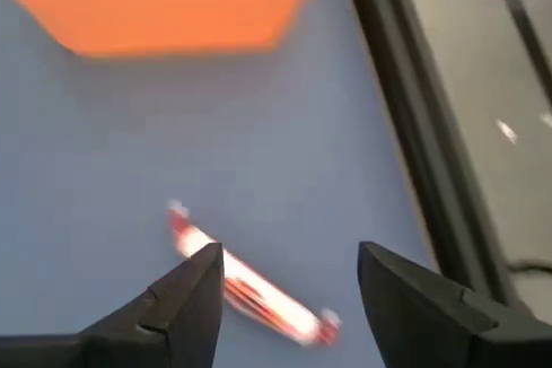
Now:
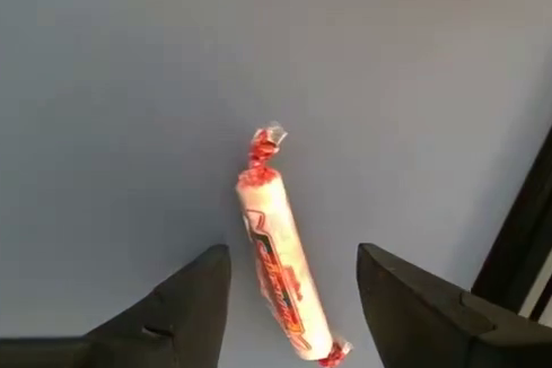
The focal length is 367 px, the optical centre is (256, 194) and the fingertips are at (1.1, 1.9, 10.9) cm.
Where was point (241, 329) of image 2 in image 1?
[238, 342]
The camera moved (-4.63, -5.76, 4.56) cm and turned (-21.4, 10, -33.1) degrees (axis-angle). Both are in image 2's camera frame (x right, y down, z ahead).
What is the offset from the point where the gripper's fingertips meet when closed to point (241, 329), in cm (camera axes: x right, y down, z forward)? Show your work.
Match in image 1: (238, 342)
Lens distortion: small
Without the rotation = (238, 342) rotated by (21.4, -10, 33.1) degrees = (140, 157)
Shift in y = 157 - 329 = -172 px
Pixels from centre = 157 - 194 = -37 px
Depth = (focal length × move down - pixels from centre × move ahead) / shift = (367 × (-5.76) - (-37) × 4.56) / (-172) = (-2113.92 - (-168.72)) / (-172) = -1945.2 / (-172) = 11.3 cm
Right of the camera = (x - centre x) × depth / focal length = (241 - 256) × 11.3 / 367 = -0.5 cm
Down from the camera = (y - centre y) × depth / focal length = (329 - 194) × 11.3 / 367 = 4.2 cm
From the fingertips = (right, down, depth) - fingertips = (-0.5, 4.2, 11.3) - (1.1, 1.9, 10.9) = (-1.6, 2.3, 0.4) cm
Between the fingers? no
